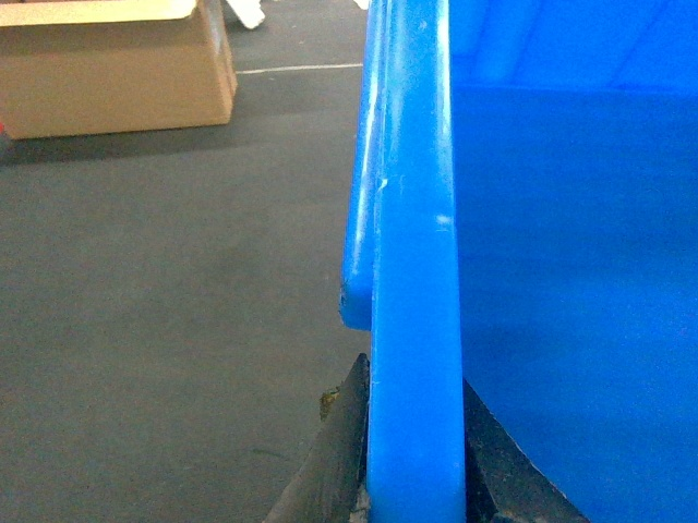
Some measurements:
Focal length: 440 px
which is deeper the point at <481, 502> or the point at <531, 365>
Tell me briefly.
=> The point at <531, 365> is deeper.
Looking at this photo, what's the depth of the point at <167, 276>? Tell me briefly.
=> Depth: 58.5 centimetres.
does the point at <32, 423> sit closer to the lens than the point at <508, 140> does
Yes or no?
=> No
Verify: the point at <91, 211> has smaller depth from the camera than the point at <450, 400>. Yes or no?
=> No
